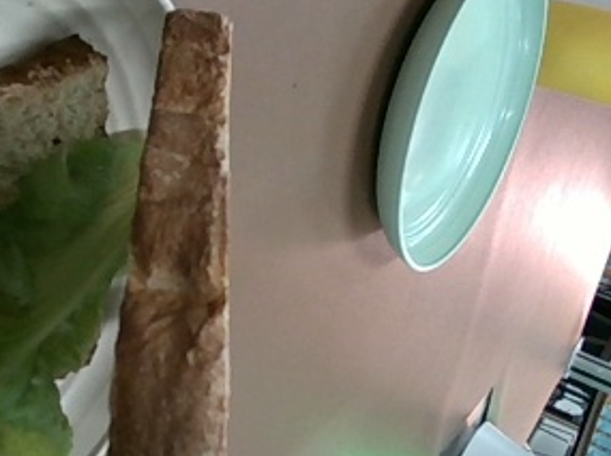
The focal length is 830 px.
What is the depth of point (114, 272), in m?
0.221
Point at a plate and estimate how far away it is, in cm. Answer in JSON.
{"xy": [466, 80], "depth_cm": 51.0}
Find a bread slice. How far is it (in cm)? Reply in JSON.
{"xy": [170, 382], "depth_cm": 13.0}
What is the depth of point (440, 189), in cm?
53.5
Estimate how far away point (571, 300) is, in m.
1.271
